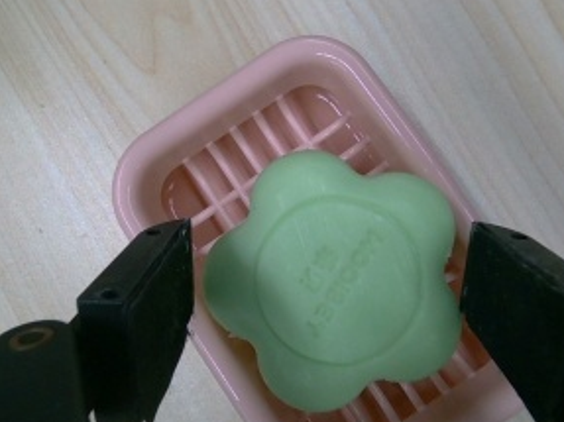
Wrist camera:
Not the length, the width: how wide is the green flower-shaped soap at [333, 283] in centimeters? Roughly is fine. Just the number. 6
Looking at this photo, is the green flower-shaped soap at [333, 283] or the pink soap dish at [166, 177] farther from where the picture was taken? pink soap dish
